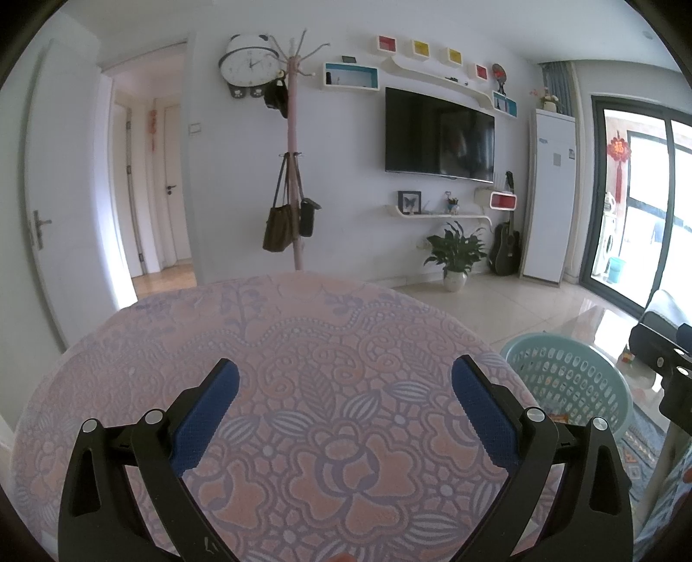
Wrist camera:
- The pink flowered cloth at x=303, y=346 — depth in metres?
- Looks like 0.27 m.
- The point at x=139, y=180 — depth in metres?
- Looks like 2.13 m.
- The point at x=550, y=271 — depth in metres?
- Looks like 2.10 m.
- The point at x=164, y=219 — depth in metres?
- Looks like 2.56 m.
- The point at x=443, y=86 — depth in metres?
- Looks like 1.55 m.
